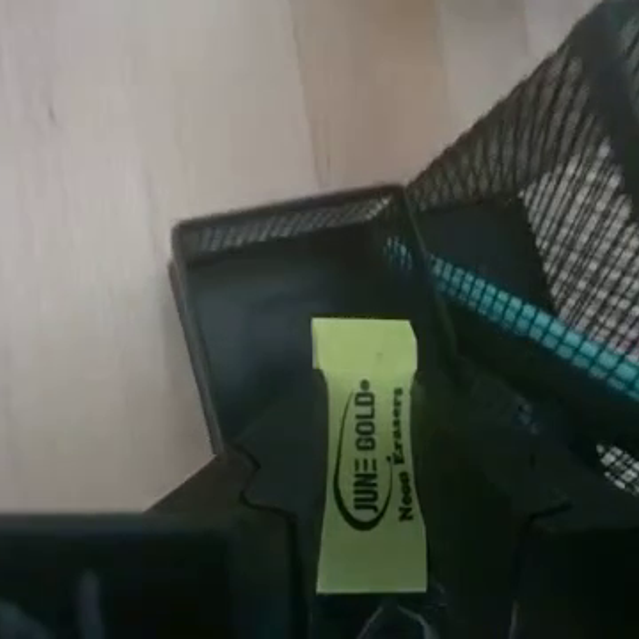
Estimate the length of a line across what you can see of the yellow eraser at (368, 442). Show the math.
True size ≈ 4.7 cm
Edge pixels: (366, 319), (372, 594)
Size in pixels = √((372 - 366)² + (594 - 319)²) = 275 px
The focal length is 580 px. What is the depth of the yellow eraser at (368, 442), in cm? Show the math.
Distance = focal length × true size / size in pixels = 580 × 4.7 / 275 = 9.9 cm
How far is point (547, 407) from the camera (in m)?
0.12
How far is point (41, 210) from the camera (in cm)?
14.4
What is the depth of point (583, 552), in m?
0.05
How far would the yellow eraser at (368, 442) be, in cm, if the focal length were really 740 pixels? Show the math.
Distance = focal length × true size / size in pixels = 740 × 4.7 / 275 = 12.6 cm
